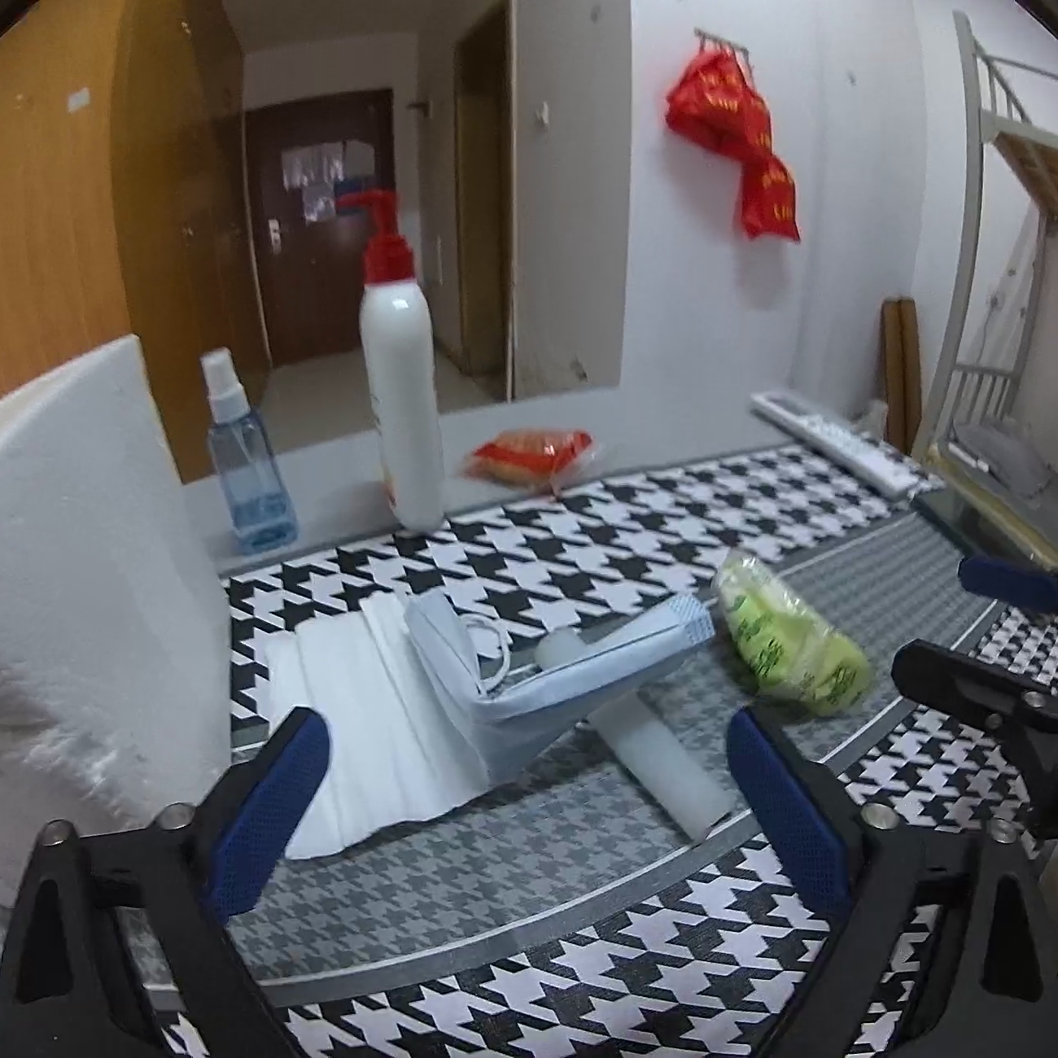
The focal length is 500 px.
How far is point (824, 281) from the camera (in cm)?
134.9
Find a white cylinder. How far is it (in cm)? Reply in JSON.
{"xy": [653, 749], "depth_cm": 17.7}
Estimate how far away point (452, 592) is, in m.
0.261
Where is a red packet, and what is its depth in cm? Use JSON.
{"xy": [531, 456], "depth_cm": 33.2}
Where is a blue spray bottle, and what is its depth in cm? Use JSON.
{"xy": [247, 465], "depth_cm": 26.0}
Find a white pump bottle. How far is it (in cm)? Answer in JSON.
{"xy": [405, 383], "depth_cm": 24.3}
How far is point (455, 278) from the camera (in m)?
2.460
